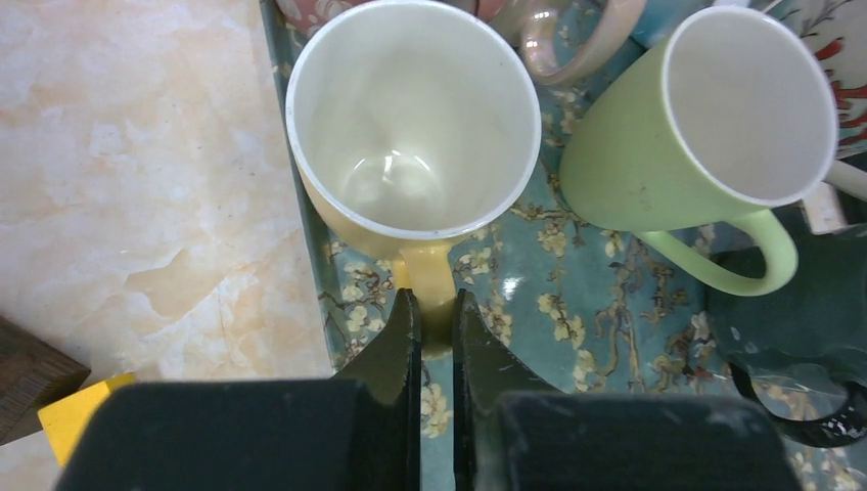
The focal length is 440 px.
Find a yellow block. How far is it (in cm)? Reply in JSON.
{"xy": [64, 416], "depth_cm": 3.2}
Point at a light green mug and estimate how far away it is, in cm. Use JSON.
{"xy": [702, 143], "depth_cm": 22.9}
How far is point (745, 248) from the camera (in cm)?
28.3
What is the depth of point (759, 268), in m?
0.233
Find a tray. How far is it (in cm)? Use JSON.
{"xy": [591, 306], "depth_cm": 25.1}
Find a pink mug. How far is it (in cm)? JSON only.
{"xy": [521, 19], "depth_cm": 23.3}
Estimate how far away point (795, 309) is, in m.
0.209
